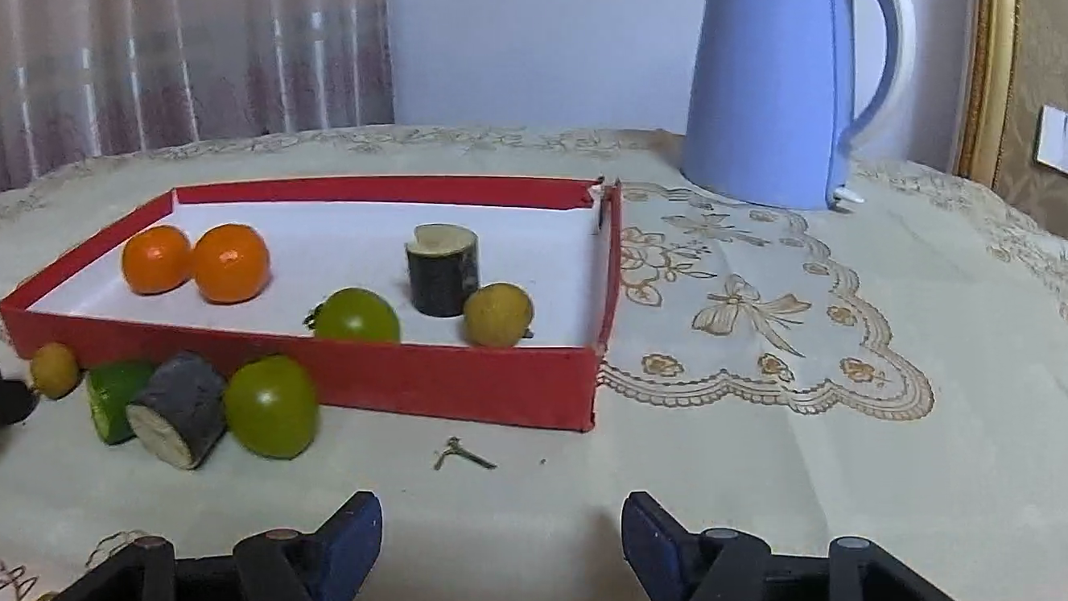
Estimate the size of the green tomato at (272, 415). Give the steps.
Real size ≈ 3.7 cm
Endpoints: (260, 358), (283, 460)
Size in the image = √((283 − 260)² + (460 − 358)²) = 105 px
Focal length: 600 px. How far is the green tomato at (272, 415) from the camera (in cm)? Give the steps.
Distance from the camera = focal length × real size ÷ size in the image = 600 × 3.7 ÷ 105 = 21.1 cm
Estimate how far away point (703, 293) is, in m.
0.309
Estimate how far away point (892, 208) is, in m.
0.463
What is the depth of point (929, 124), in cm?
76.9
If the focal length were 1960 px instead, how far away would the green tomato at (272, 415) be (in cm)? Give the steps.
Distance from the camera = focal length × real size ÷ size in the image = 1960 × 3.7 ÷ 105 = 69.1 cm
